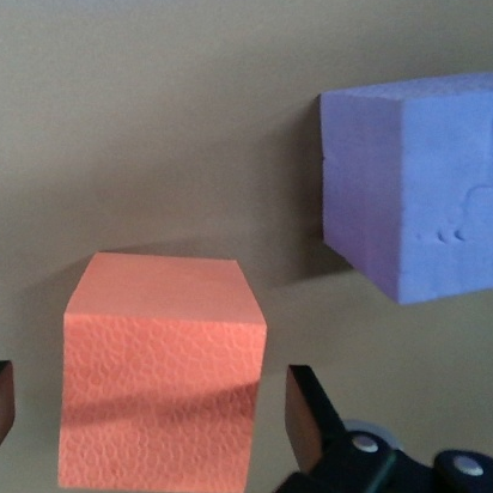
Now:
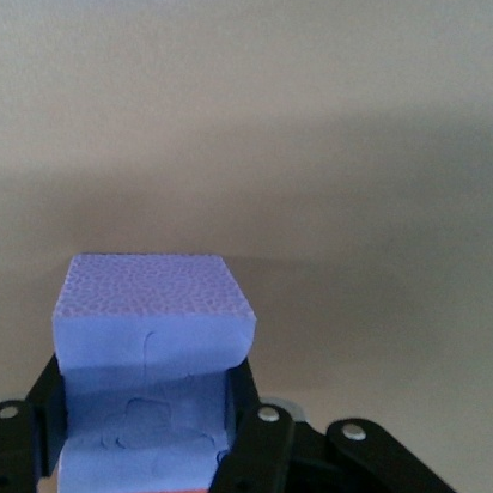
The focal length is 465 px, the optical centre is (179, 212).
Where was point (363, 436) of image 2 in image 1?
on the gripper
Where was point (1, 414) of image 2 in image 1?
on the gripper
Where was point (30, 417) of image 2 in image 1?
on the gripper
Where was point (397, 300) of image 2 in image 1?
[388, 27]
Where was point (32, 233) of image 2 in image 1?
out of view
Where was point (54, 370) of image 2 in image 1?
on the gripper
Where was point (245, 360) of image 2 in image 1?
on the gripper
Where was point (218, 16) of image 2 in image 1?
out of view
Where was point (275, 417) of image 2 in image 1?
on the gripper
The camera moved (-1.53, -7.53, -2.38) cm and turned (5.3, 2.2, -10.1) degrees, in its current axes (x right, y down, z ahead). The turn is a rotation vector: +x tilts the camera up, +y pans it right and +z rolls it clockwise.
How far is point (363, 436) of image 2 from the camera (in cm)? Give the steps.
In image 1: it moves with the camera, so can't triangulate
Estimated depth ≈ 10.5 cm
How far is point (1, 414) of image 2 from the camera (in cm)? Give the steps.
In image 1: it moves with the camera, so can't triangulate
Estimated depth ≈ 11.4 cm
